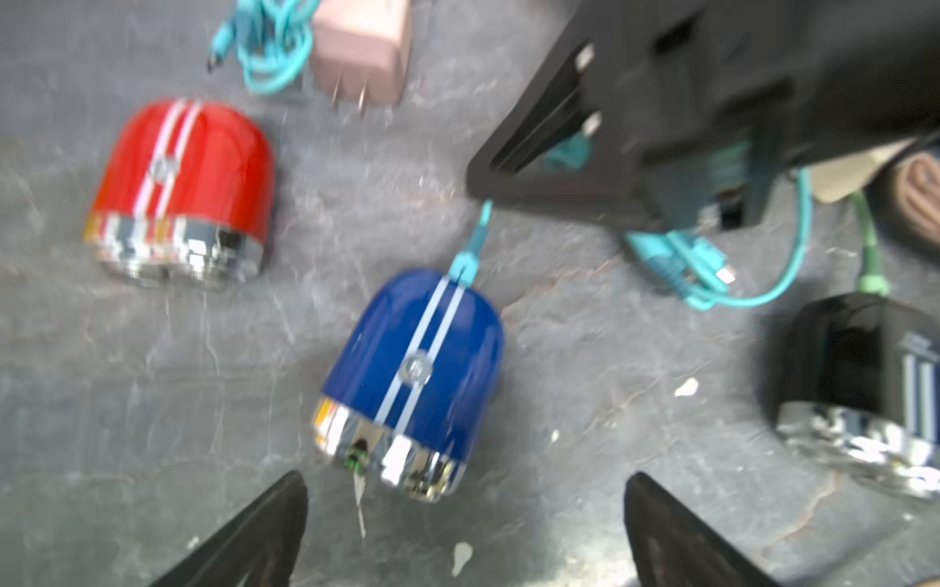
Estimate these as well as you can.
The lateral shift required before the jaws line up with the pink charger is 2 in to the left.
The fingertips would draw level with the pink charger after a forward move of 5 in.
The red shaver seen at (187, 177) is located 5 in from the end effector's fingertips.
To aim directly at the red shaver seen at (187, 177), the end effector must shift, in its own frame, up.
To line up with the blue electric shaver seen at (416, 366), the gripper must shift left.
